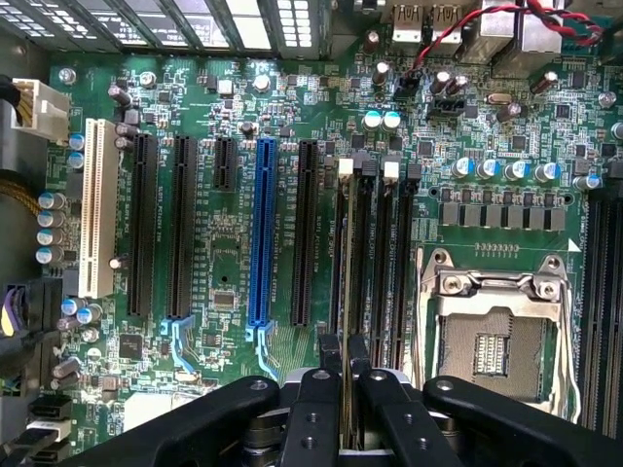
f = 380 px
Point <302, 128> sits 0.192m from the camera.
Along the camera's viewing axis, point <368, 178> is 0.177m out.
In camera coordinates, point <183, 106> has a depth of 0.193m.
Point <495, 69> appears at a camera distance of 0.184m.
